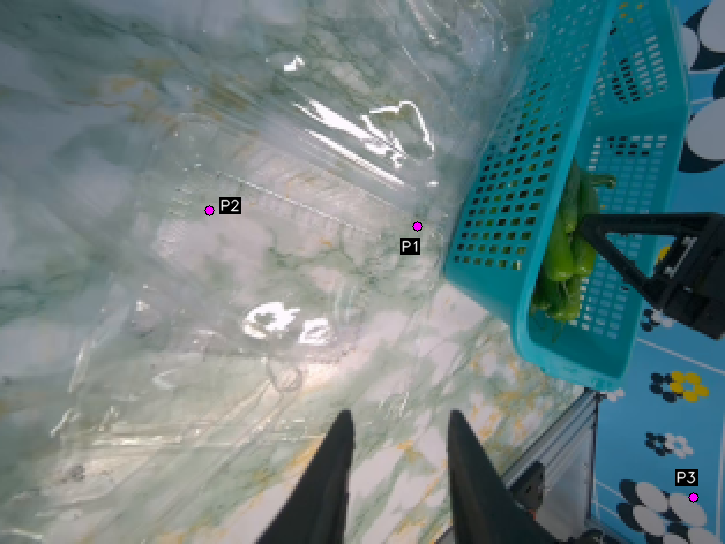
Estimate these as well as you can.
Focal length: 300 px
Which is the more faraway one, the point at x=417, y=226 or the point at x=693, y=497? the point at x=693, y=497
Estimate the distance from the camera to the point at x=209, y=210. 176 mm
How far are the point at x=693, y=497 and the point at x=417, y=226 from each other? 651 mm
